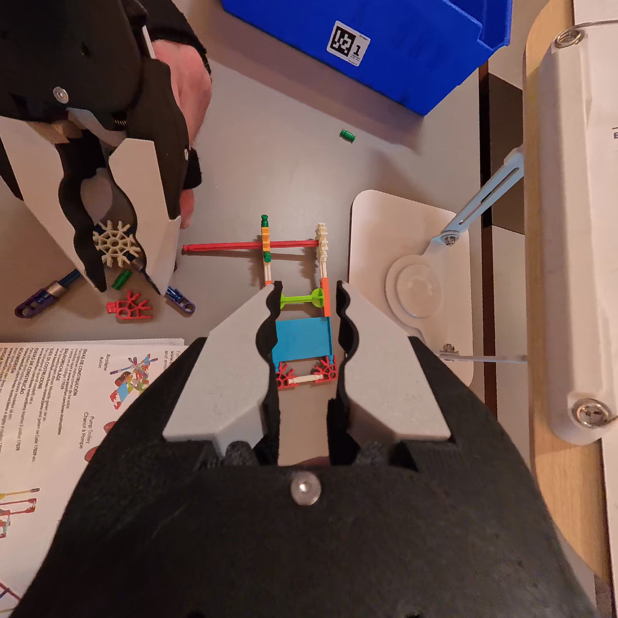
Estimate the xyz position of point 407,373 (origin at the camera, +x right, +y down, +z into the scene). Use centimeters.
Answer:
(3.0, 2.0, 7.9)

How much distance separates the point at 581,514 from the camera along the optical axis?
11.4 centimetres

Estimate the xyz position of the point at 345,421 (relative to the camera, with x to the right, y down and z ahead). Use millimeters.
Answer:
(11, 34, 79)

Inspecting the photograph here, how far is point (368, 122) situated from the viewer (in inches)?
12.46

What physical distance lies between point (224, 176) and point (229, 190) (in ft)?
0.048

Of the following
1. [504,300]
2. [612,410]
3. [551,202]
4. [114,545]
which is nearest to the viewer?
[114,545]

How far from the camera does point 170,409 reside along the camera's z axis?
6.8 cm

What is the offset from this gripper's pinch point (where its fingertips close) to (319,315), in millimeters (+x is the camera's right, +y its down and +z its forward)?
(10, 21, 111)

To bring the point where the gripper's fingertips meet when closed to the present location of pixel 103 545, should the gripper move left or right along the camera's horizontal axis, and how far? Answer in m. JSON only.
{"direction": "left", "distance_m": 0.034}

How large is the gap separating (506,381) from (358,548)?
0.381m

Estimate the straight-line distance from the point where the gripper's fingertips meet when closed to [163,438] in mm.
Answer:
108

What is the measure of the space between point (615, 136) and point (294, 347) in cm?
24.1

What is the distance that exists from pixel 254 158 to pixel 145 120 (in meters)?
0.150

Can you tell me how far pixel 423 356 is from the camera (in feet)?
0.279

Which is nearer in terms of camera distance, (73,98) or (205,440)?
(205,440)

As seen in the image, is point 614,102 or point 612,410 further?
point 614,102

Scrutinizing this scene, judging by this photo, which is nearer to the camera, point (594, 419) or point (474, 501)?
point (474, 501)

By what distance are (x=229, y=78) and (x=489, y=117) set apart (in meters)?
0.376

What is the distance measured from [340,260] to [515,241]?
0.279 meters

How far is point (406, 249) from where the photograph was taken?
30.5 centimetres

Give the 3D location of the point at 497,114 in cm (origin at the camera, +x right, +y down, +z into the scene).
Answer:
(28.7, -29.7, 39.5)

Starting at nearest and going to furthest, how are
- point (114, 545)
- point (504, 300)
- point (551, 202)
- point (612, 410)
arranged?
1. point (114, 545)
2. point (612, 410)
3. point (551, 202)
4. point (504, 300)

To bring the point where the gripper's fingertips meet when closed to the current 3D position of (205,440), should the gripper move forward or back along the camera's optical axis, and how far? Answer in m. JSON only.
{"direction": "back", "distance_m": 0.091}

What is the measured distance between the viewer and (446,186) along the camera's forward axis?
343mm

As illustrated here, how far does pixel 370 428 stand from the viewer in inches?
2.65

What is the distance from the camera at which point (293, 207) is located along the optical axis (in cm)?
27.1

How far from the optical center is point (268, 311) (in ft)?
0.346
